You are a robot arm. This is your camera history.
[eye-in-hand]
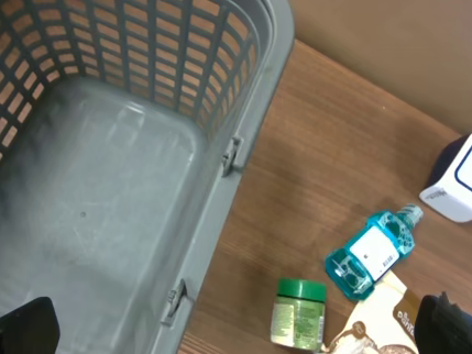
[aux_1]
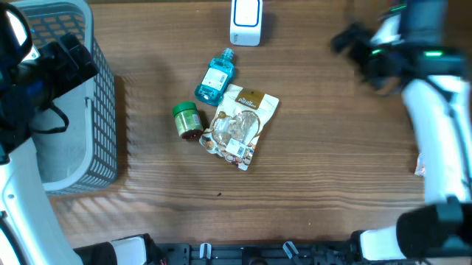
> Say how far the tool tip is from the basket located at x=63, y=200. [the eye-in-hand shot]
approx 45 cm
